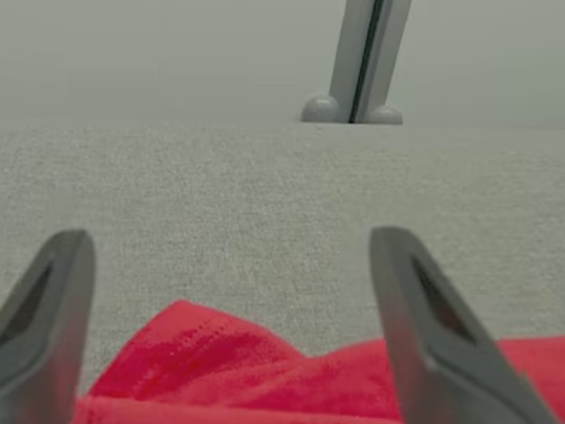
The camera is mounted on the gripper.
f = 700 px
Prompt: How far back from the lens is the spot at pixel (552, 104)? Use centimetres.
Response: 79.5 cm

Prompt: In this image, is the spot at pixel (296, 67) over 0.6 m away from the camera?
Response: yes

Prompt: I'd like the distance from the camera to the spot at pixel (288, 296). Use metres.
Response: 0.270 m

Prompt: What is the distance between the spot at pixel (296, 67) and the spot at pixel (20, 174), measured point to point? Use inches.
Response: 17.8 in

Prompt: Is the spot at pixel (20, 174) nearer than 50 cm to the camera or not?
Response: yes

